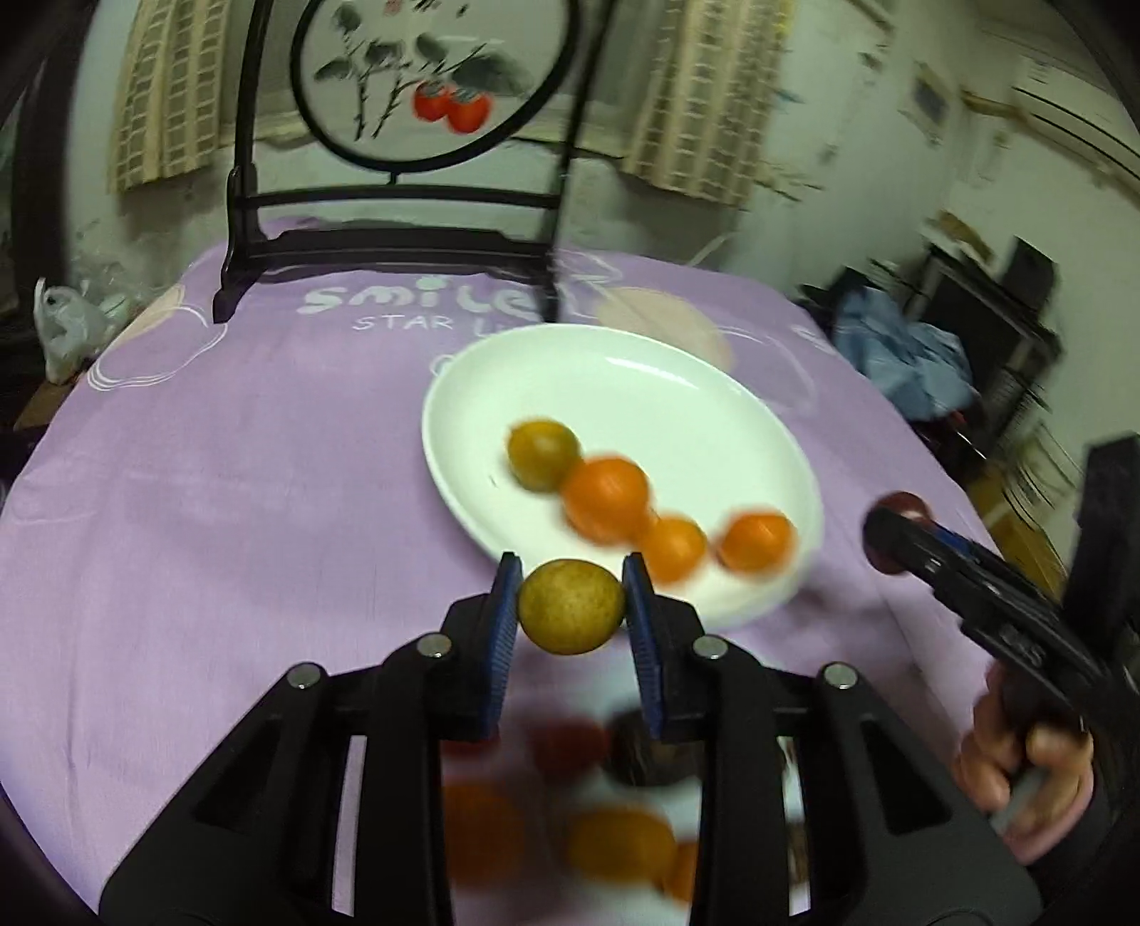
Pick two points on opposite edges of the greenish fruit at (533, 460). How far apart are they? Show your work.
True span ≈ 3.9 cm
Opposite edges: (518, 483), (561, 423)
Apparent span = √((561 - 518)² + (483 - 423)²) = 74 px
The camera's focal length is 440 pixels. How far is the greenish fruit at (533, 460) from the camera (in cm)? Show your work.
Distance from the camera = focal length × true span / apparent span = 440 × 3.9 / 74 = 23.2 cm
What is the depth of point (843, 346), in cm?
98.4
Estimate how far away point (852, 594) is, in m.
0.241
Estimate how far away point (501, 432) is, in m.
0.273
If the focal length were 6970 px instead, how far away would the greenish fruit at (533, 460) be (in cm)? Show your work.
Distance from the camera = focal length × true span / apparent span = 6970 × 3.9 / 74 = 367.3 cm
